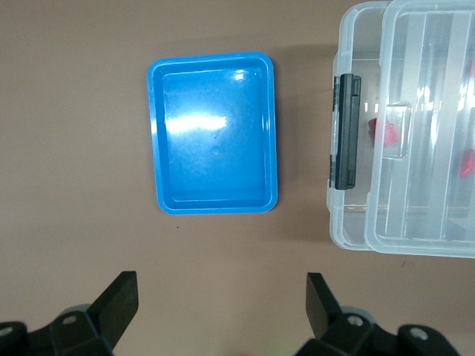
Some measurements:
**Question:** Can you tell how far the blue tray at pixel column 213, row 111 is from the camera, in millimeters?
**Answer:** ~627 mm

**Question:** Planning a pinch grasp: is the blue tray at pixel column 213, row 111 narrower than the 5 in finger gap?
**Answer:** No

